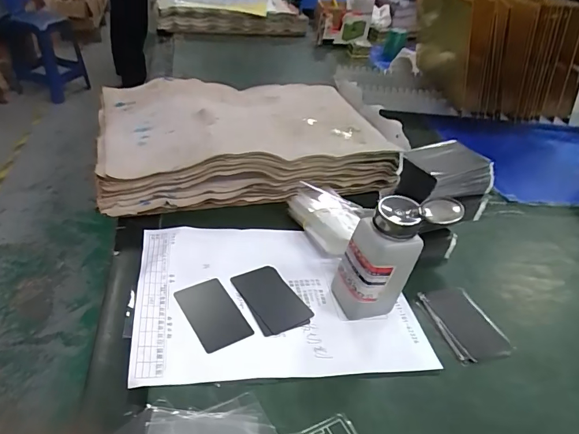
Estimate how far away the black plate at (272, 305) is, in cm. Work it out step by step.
Edges: (254, 269), (291, 329)
Physical size ≈ 7.7 cm
Size in pixels = √((291 - 254)² + (329 - 269)²) = 70 px
Focal length ≈ 390 px
Depth = focal length · physical size / size in pixels = 390 · 7.7 / 70 = 42.9 cm
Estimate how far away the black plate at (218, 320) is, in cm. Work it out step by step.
Edges: (196, 284), (231, 344)
Physical size ≈ 7.3 cm
Size in pixels = √((231 - 196)² + (344 - 284)²) = 69 px
Depth = focal length · physical size / size in pixels = 390 · 7.3 / 69 = 41.3 cm
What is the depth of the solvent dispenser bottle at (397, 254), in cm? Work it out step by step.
Edges: (444, 197), (349, 320)
Physical size ≈ 15.2 cm
Size in pixels = √((444 - 349)² + (320 - 197)²) = 155 px
Depth = focal length · physical size / size in pixels = 390 · 15.2 / 155 = 38.2 cm
